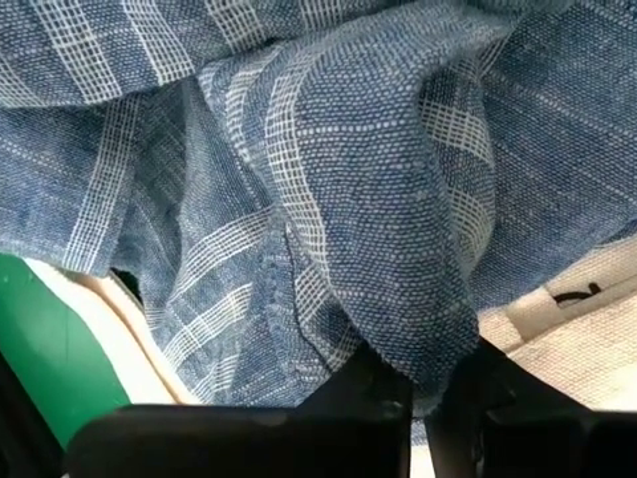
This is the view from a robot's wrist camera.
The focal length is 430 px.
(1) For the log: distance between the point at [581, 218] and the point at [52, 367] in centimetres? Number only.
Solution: 22.2
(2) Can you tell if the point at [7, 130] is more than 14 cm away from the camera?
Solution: No
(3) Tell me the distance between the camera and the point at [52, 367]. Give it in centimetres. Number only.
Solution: 20.5
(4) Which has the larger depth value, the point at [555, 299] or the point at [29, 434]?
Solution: point at [29, 434]
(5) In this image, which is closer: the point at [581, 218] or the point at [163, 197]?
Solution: point at [581, 218]
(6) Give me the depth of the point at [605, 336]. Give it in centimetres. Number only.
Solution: 10.9
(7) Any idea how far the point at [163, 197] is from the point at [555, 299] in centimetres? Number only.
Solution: 11.8
